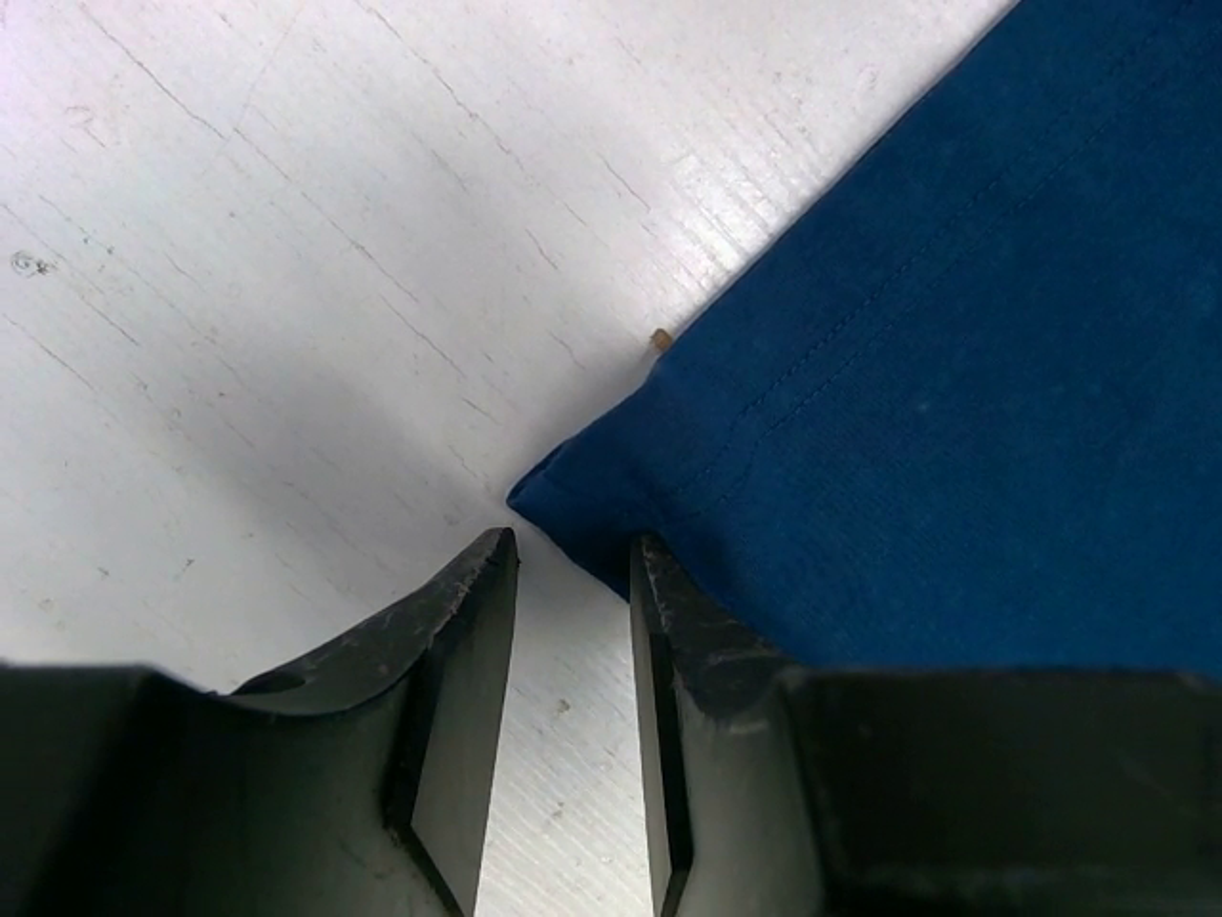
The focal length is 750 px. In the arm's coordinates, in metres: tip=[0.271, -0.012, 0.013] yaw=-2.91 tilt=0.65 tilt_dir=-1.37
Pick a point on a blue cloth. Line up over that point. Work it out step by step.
Blue cloth: pixel (930, 444)
Spot straight below the gripper: (569, 549)
Error right in the picture: about 0.070 m
Error up in the picture: about 0.022 m
Picture right, in the arm's axes = (cos(yaw), sin(yaw)) = (cos(-2.91), sin(-2.91)) = (-0.973, -0.230)
Picture up, in the arm's axes = (-sin(yaw), cos(yaw)) = (0.230, -0.973)
Move = error right * picture right + error up * picture up = 0.070 * (-0.973, -0.230) + 0.022 * (0.230, -0.973) = (-0.063, -0.038) m
New position = tip + move = (0.271, -0.012) + (-0.063, -0.038) = (0.208, -0.050) m
Distance to move = sqrt((-0.063)^2 + (-0.038)^2) = 0.074 m
Lined up already (within 0.02 m)? 0.074 >= 0.02, so no
